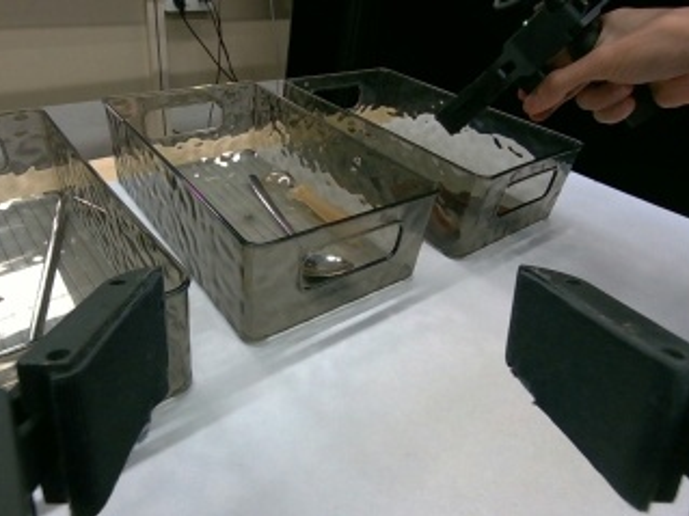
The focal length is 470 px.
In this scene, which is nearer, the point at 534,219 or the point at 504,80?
the point at 504,80

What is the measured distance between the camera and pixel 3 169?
1.170 ft

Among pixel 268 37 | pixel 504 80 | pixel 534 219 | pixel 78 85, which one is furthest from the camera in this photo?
pixel 268 37

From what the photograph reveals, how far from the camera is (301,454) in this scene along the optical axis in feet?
0.769

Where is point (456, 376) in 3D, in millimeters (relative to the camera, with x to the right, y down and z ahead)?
(68, 73, 293)

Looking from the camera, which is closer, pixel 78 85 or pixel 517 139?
pixel 517 139

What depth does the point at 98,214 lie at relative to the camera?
0.305 metres

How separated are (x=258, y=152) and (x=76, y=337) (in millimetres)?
462

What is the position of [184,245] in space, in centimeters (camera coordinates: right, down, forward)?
(-11.3, -0.9, 32.3)

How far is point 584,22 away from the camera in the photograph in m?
0.326

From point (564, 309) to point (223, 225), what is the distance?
20.4 cm

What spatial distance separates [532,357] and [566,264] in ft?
1.165

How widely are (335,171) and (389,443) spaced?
0.241m

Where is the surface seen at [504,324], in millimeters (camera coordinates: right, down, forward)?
(111, 47, 339)

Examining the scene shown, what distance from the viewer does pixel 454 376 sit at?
0.959 feet

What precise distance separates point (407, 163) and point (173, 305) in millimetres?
252

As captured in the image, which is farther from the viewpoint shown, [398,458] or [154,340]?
[398,458]

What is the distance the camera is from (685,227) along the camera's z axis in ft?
1.657

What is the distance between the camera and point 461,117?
39.7 cm

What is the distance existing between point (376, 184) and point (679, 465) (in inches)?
12.51

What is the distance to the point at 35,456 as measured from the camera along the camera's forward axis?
0.192 ft

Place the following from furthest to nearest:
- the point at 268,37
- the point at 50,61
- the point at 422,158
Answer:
1. the point at 268,37
2. the point at 50,61
3. the point at 422,158

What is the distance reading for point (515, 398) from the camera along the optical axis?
0.286 metres
